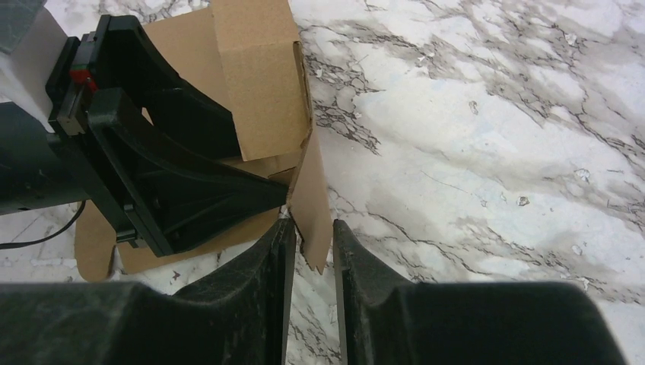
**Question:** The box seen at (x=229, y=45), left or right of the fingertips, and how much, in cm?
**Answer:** left by 3.0 cm

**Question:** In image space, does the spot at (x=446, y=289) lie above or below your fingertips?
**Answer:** below

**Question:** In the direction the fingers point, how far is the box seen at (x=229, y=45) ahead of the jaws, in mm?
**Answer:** about 36 mm

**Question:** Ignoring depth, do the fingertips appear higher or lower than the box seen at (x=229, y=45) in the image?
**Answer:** lower

